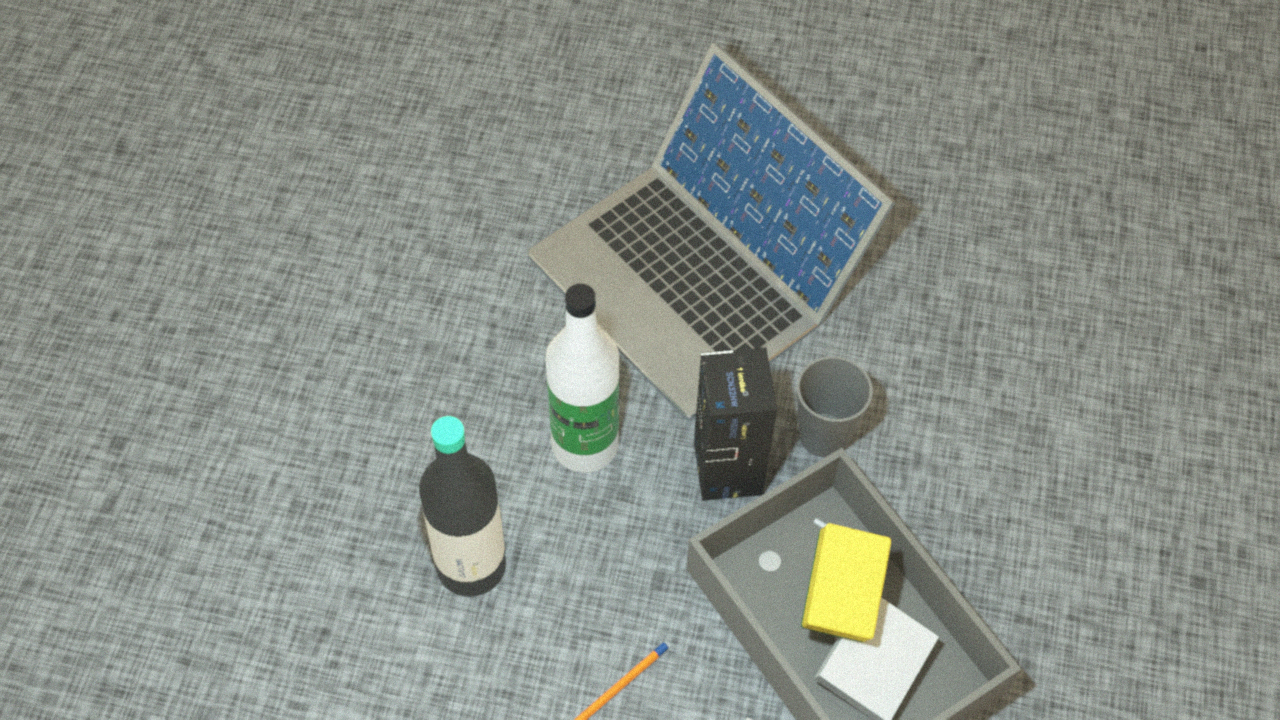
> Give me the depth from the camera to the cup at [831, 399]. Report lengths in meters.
1.91 m
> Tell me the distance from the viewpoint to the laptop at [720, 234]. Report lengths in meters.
2.05 m
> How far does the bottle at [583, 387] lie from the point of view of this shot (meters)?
1.73 m
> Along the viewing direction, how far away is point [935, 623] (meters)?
1.80 m
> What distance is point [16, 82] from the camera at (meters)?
2.17 m
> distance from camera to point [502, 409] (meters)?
1.93 m
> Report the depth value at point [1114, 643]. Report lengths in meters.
1.79 m
